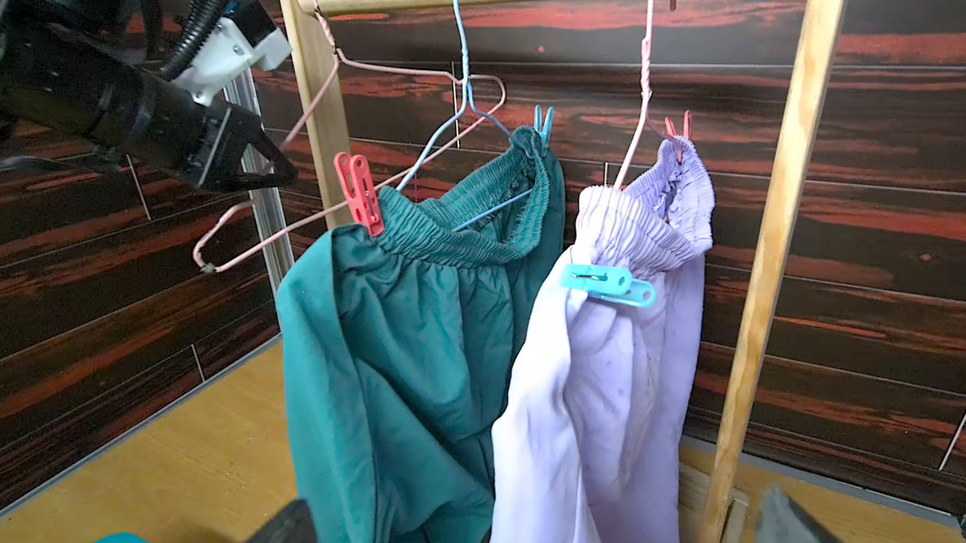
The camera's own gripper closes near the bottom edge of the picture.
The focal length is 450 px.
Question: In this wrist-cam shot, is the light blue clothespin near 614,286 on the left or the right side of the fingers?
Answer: right

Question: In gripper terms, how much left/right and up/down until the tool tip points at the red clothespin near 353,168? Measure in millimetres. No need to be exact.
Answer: left 117 mm; up 6 mm

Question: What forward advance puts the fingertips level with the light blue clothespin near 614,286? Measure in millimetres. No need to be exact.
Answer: 129 mm

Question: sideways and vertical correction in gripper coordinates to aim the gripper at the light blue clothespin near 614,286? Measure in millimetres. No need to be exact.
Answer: right 41 mm; down 20 mm

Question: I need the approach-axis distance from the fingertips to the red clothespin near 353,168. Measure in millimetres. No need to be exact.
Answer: 230 mm

